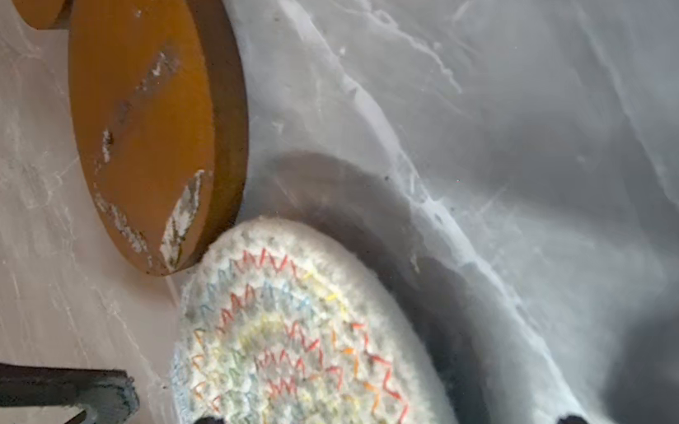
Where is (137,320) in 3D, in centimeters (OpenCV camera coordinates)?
(-8.5, 4.1, 25.8)

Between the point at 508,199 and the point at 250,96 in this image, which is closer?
the point at 508,199

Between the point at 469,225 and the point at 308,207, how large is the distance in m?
0.053

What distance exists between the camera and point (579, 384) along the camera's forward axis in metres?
0.104

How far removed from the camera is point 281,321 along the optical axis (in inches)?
5.82

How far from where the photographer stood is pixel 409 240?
0.421 feet

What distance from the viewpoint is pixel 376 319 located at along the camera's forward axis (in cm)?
11.9

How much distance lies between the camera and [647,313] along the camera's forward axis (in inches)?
3.58

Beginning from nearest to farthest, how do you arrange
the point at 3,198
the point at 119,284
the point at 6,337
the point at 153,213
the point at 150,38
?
1. the point at 150,38
2. the point at 153,213
3. the point at 119,284
4. the point at 3,198
5. the point at 6,337

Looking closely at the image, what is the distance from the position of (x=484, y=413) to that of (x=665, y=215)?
59mm

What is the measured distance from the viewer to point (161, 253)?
0.645ft

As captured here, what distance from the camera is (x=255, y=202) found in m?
0.172

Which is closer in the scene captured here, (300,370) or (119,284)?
(300,370)

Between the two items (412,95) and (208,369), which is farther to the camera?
(208,369)

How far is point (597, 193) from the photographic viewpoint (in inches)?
3.63

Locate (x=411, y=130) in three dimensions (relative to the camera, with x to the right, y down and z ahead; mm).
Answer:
(16, -17, 120)

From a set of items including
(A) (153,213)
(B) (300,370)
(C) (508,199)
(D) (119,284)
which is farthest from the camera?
(D) (119,284)

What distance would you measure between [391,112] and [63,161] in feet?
0.730

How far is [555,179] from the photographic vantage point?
98 mm

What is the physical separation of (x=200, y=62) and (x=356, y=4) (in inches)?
2.13

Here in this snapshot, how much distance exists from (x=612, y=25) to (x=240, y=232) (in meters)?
0.101

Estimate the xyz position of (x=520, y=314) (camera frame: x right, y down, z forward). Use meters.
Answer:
(0.036, 0.018, 0.110)
